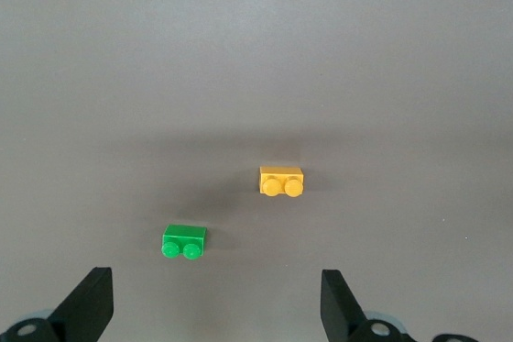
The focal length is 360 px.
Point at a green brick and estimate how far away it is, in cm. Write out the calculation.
Location: (186, 239)
Opposite edges: (162, 240), (204, 243)
Size in pixels = √((204 − 162)² + (243 − 240)²) = 42 px
Actual size ≈ 6.4 cm
Depth = focal length × actual size / size in pixels = 360 × 6.4 / 42 = 54.9 cm
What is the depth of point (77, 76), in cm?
52.2
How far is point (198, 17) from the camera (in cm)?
50.4
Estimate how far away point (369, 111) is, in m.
0.535
